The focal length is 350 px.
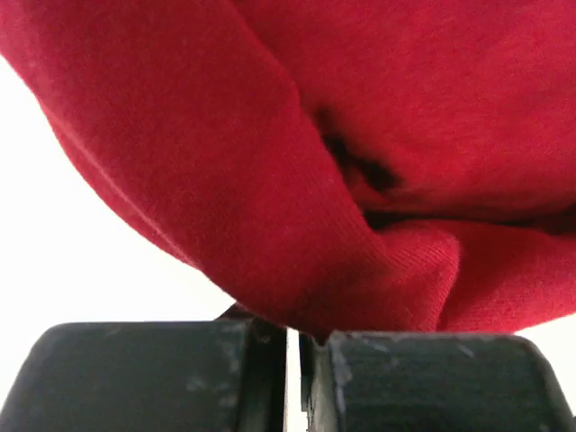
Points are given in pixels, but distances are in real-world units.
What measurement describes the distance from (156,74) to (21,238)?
14.6 cm

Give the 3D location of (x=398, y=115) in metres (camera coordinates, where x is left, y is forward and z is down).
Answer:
(-0.033, 0.111, -0.032)

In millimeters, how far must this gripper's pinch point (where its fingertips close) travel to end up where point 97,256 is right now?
103

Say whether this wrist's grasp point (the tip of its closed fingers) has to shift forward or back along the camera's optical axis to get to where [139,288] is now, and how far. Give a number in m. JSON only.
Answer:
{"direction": "forward", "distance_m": 0.036}

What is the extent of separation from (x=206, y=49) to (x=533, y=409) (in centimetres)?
8.8

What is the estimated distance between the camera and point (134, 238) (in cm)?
17.2

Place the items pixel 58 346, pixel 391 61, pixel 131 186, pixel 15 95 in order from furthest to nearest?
1. pixel 15 95
2. pixel 391 61
3. pixel 131 186
4. pixel 58 346

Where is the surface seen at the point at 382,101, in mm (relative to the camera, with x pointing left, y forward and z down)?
(-28, 109, -36)

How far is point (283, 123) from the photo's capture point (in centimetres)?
8.9

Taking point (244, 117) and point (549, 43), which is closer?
point (244, 117)

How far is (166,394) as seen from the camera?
3.0 cm

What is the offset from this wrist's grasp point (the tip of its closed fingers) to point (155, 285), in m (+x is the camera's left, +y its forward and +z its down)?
(0.073, 0.034, 0.017)

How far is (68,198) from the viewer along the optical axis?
0.163 meters

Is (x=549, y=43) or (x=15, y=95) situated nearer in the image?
(x=549, y=43)

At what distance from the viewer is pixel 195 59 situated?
0.083 metres

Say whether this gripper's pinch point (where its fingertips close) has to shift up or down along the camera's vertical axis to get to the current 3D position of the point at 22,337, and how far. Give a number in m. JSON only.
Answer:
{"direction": "down", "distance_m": 0.051}

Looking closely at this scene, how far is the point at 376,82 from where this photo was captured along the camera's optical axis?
106mm

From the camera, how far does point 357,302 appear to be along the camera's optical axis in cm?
8.6

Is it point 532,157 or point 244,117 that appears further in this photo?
point 532,157

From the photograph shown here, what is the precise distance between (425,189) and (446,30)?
0.167 ft

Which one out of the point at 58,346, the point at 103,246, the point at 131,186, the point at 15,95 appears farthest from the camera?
the point at 103,246

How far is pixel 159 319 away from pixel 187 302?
0.023 m

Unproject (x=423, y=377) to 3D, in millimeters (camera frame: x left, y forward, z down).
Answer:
(-12, 31, 14)

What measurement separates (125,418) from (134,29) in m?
0.079

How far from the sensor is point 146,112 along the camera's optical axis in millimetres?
80

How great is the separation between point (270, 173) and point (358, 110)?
0.138 ft

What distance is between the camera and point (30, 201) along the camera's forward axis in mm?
164
